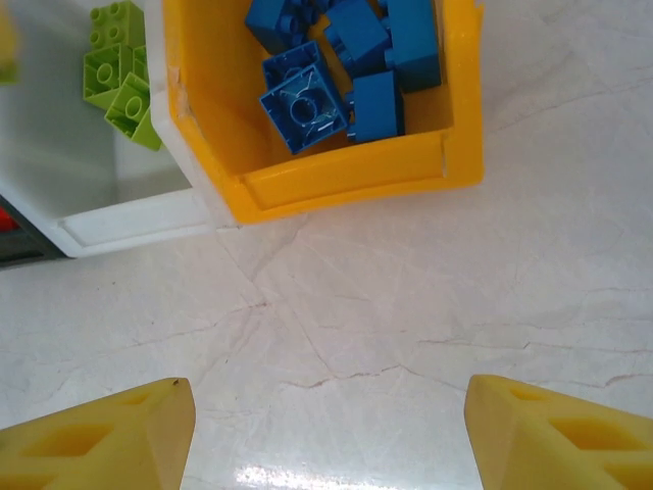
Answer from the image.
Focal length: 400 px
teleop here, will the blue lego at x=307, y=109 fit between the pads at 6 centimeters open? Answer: yes
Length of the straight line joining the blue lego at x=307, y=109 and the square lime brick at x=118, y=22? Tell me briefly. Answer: Roughly 16.6 centimeters.
